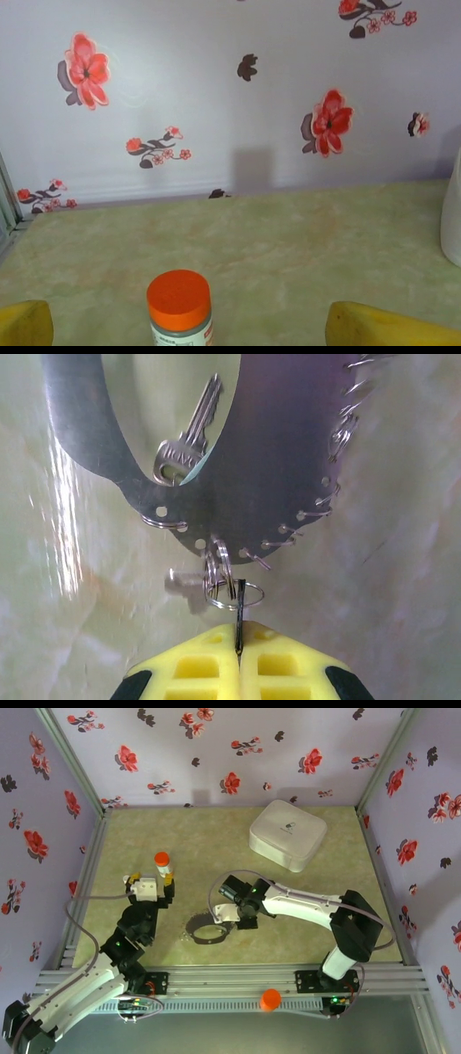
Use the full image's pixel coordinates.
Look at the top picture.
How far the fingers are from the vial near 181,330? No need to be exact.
0.19 m
